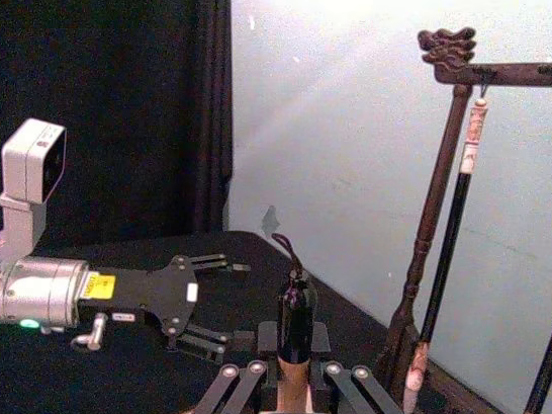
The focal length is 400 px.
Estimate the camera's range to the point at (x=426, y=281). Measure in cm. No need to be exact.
51 centimeters
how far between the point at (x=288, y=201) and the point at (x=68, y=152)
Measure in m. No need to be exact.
0.47 meters
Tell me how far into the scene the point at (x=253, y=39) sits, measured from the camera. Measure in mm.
843 millimeters
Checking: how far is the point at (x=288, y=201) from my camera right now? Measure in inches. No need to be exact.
31 inches
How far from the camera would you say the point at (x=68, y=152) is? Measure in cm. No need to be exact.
82 centimeters
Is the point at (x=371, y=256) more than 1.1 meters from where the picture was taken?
No
